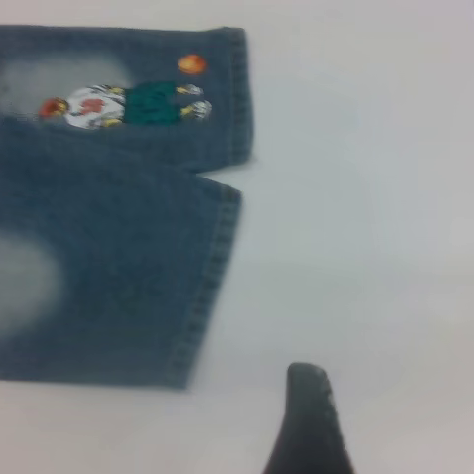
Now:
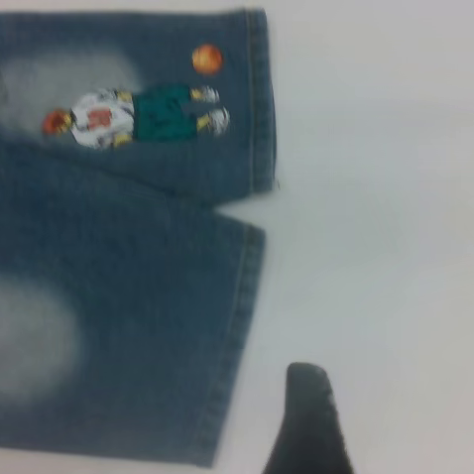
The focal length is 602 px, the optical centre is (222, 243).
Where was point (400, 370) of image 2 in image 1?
[366, 307]
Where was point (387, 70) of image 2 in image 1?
[349, 75]
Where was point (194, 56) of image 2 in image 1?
[181, 62]
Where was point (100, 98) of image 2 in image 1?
[93, 92]
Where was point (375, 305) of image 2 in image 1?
[342, 255]
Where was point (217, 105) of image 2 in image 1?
[200, 98]
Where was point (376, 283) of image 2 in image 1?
[343, 236]
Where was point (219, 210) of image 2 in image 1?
[200, 175]
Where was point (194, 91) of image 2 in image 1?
[180, 88]
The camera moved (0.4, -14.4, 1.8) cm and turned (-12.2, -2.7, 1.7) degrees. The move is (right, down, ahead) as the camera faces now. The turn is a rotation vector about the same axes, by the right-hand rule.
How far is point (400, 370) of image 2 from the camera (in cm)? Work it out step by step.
Match in image 1: (366, 307)
Lens distortion: small
With the camera's turn undone = (366, 307) rotated by (12.2, 2.7, -1.7) degrees = (397, 174)
Parallax in y = 174 − 370 = -196 px
Pixels from centre = 174 − 243 = -69 px
Depth = (focal length × move down − pixels from centre × move ahead) ÷ parallax = (602 × (-14.4) − (-69) × 1.8) ÷ (-196) = (-8668.8 − (-124.2)) ÷ (-196) = -8544.6 ÷ (-196) = 43.6 cm
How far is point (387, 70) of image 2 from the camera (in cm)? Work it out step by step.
Match in image 1: (349, 75)
Lens distortion: small
With the camera's turn undone = (349, 75) rotated by (12.2, 2.7, -1.7) degrees = (384, -82)
Parallax in y = -82 − 70 = -152 px
Pixels from centre = -82 − 243 = -325 px
Depth = (focal length × move down − pixels from centre × move ahead) ÷ parallax = (602 × (-14.4) − (-325) × 1.8) ÷ (-152) = (-8668.8 − (-585)) ÷ (-152) = -8083.8 ÷ (-152) = 53.2 cm
